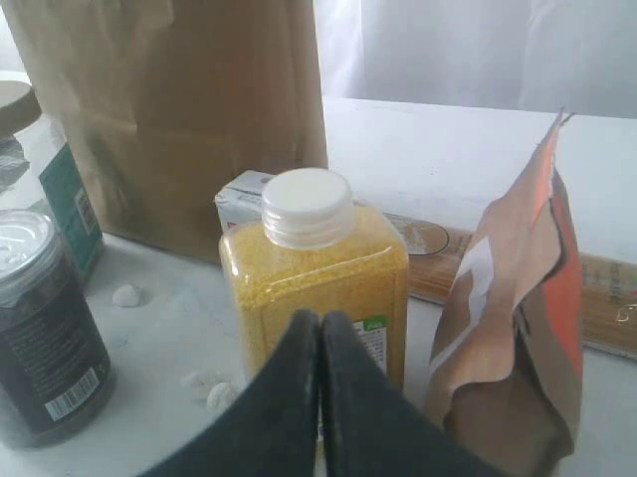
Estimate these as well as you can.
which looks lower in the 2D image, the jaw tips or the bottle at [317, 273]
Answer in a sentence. In the 2D image, the jaw tips appear lower than the bottle at [317, 273].
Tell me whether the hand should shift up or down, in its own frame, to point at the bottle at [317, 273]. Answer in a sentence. To aim directly at the bottle at [317, 273], the end effector must shift, in its own frame, down.
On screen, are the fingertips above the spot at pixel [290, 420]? Yes.
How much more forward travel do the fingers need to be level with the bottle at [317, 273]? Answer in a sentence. Along where the gripper points, the separation between its tips and the bottle at [317, 273] is 8.8 centimeters.
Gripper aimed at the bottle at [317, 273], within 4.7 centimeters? yes
